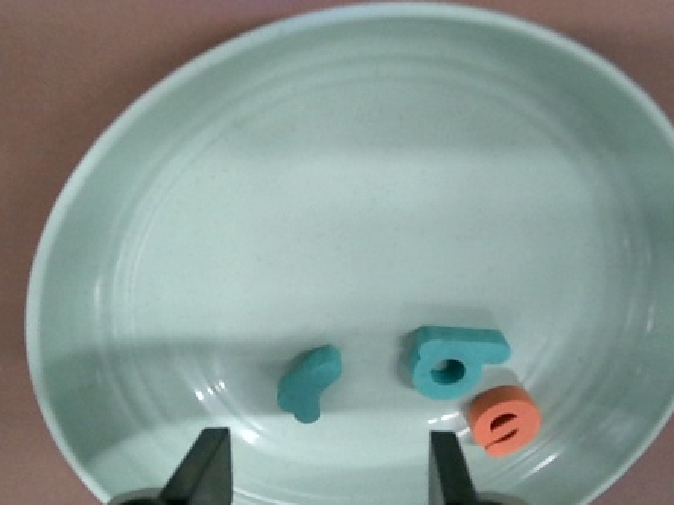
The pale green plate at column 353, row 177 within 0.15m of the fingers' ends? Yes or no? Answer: yes
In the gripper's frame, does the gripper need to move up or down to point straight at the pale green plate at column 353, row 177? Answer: up
